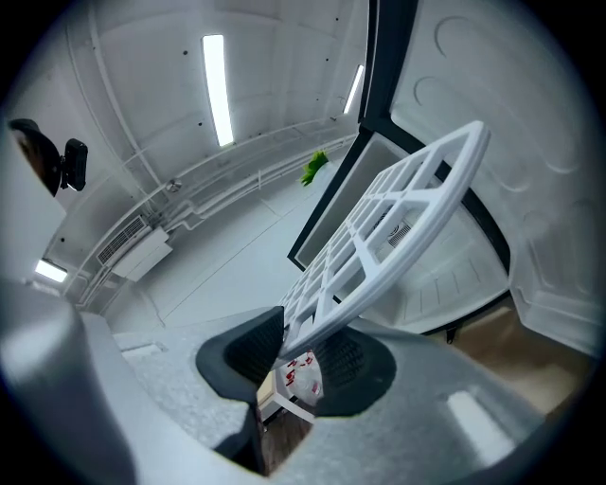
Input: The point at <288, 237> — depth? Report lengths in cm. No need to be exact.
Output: 247
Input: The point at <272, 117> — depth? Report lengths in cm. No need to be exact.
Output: 254
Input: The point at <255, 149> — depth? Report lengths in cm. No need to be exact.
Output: 260
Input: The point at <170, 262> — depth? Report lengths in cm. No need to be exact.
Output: 187
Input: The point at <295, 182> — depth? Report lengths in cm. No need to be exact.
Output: 308
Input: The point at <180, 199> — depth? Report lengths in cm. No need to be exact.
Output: 180
